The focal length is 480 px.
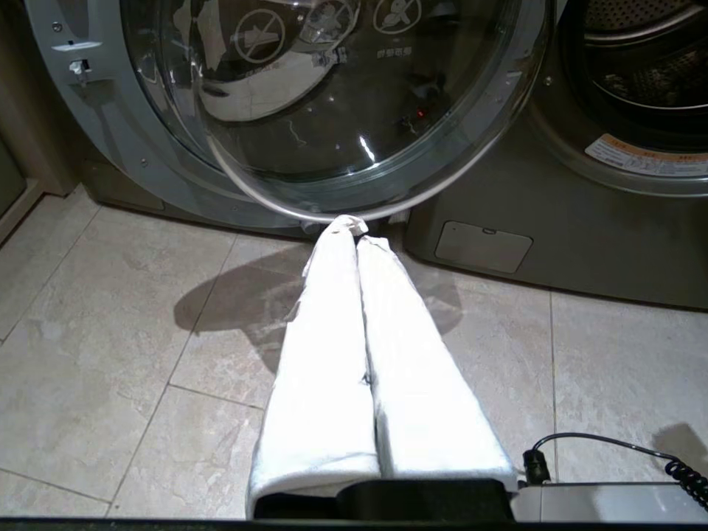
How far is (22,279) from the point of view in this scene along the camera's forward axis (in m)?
0.97

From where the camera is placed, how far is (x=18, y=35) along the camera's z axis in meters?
0.78

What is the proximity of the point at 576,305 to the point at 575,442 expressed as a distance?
0.963 feet

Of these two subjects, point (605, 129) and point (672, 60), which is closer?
point (605, 129)

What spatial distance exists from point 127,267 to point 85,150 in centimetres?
26.1

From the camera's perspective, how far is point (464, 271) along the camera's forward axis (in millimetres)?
1066

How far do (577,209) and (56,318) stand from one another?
1.01m

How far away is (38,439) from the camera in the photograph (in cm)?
78.3

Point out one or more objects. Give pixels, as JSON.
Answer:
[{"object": "open door", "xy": [487, 133]}]

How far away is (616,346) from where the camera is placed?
983mm

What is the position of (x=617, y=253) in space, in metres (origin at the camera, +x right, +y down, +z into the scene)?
(0.478, -0.022, 0.919)

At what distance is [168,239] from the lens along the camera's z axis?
3.498 ft

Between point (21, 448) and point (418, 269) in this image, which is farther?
point (418, 269)

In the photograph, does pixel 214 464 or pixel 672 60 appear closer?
pixel 214 464

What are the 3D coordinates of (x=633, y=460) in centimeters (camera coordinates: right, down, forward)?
(47.3, 33.2, 85.0)

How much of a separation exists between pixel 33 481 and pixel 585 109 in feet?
3.46

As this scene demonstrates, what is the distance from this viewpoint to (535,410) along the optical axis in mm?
889

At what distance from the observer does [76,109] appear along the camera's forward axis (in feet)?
1.44
